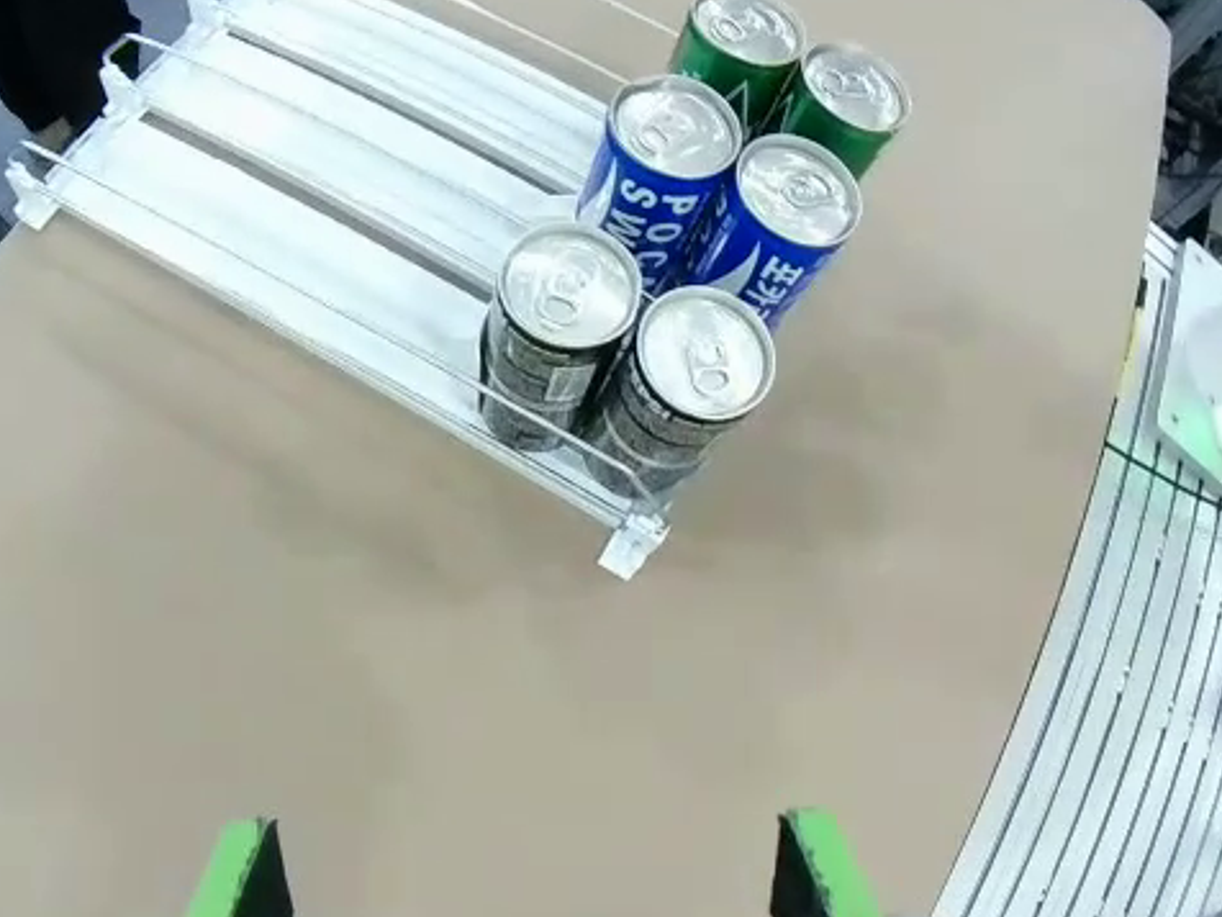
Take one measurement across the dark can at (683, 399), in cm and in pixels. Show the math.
Physical size ≈ 4.7 cm
Edges: (619, 365), (733, 426)
Apparent size = sqrt((733 - 619)^2 + (426 - 365)^2) = 129 px
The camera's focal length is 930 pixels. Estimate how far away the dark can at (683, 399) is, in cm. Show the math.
Distance from the camera = focal length * physical size / apparent size = 930 * 4.7 / 129 = 33.9 cm
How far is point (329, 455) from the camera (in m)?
0.425
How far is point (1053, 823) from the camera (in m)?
0.570
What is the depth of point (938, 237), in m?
0.507
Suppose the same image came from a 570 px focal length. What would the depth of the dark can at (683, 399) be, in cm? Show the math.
Distance from the camera = focal length * physical size / apparent size = 570 * 4.7 / 129 = 20.8 cm
